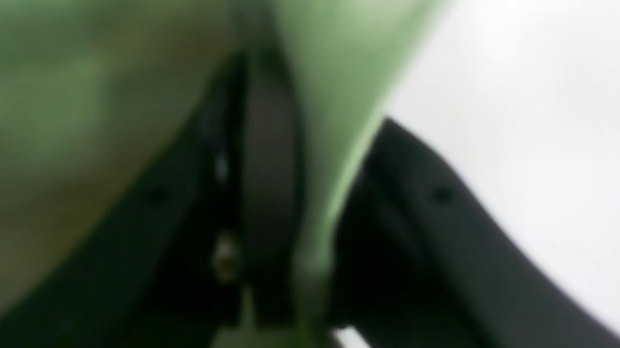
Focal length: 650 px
Q1. farther from camera: pixel [560, 18] than pixel [480, 312]? (Y/N)
A1. Y

Q2. Give me the depth of pixel [269, 315].
A2. approx. 100 millimetres

Q3. Range to pixel [284, 108]?
A3. approx. 98 millimetres

